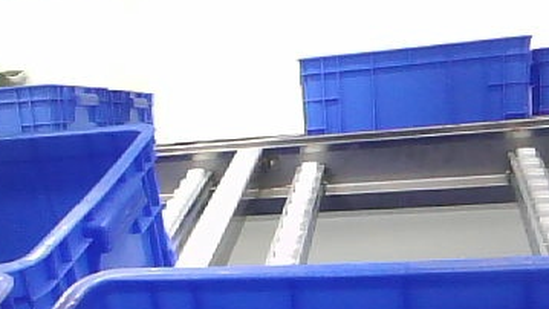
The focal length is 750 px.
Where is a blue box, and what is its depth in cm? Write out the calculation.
Location: (476, 80)
Edge pixels: (305, 96), (530, 76)
Size in the image = sqrt((530 - 305)**2 + (96 - 76)**2) = 226 px
Real size ~ 41.7 cm
Depth = focal length * real size / size in the image = 750 * 41.7 / 226 = 138.4 cm
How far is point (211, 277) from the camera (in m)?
0.481
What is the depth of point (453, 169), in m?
1.103
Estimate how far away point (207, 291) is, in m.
0.484
